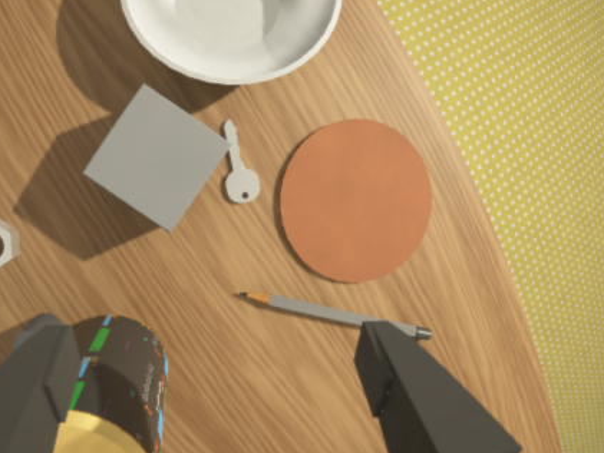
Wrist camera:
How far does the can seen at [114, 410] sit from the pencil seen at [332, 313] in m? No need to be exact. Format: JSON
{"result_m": 0.15}
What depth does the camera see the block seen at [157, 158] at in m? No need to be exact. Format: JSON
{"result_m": 0.20}
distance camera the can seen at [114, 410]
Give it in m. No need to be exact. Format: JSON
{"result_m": 0.15}
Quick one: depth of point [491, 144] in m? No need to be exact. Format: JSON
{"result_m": 1.31}
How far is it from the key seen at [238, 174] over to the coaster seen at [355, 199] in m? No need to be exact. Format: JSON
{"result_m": 0.07}
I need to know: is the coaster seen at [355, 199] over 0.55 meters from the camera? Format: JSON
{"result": false}
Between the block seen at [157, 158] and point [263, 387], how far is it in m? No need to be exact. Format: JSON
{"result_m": 0.17}
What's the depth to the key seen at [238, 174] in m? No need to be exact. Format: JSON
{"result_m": 0.25}
